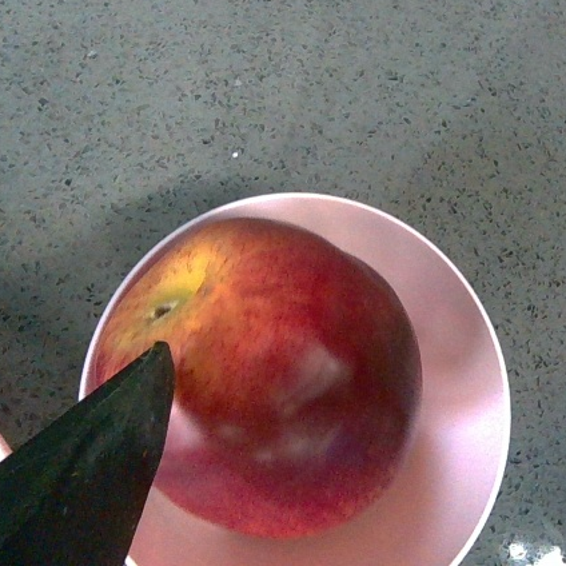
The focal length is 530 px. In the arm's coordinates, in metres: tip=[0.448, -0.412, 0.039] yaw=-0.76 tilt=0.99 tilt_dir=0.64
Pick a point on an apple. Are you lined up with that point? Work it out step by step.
Apple: pixel (291, 342)
Going straight down, the gripper lands at: (366, 375)
Offset right in the picture ≈ -0.017 m
Offset up in the picture ≈ 0.005 m
Picture right, in the arm's axes = (cos(yaw), sin(yaw)) = (cos(-0.76), sin(-0.76)) = (0.725, -0.689)
Picture up, in the arm's axes = (-sin(yaw), cos(yaw)) = (0.689, 0.725)
Move = offset right · picture right + offset up · picture up = -0.017 · (0.725, -0.689) + 0.005 · (0.689, 0.725) = (-0.009, 0.015) m
Goal = tip + move = (0.448, -0.412) + (-0.009, 0.015) = (0.439, -0.397) m
Length of the move = √((-0.009)² + 0.015²) = 0.017 m
Lined up (within 0.02 m)? 0.017 < 0.02, so yes
